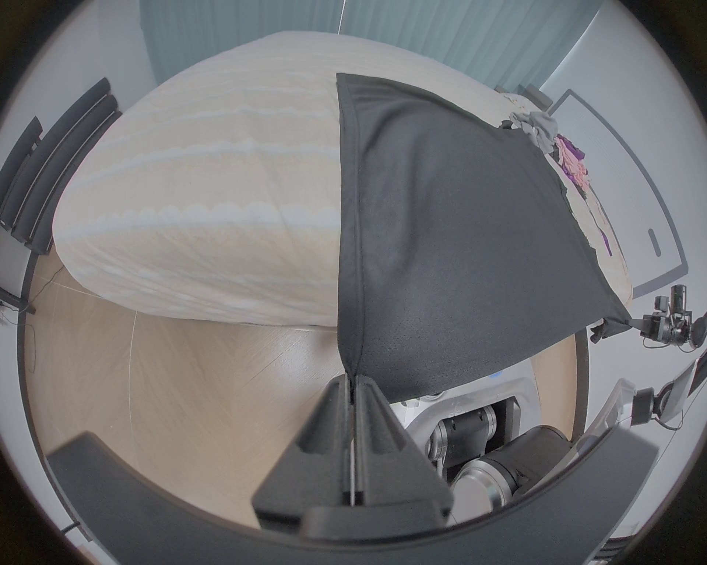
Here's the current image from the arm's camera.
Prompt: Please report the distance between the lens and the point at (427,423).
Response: 25.7 cm

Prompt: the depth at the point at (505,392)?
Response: 30.2 cm

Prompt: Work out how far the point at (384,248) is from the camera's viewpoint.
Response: 14.5 cm

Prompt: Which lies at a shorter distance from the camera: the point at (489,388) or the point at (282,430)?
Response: The point at (489,388)

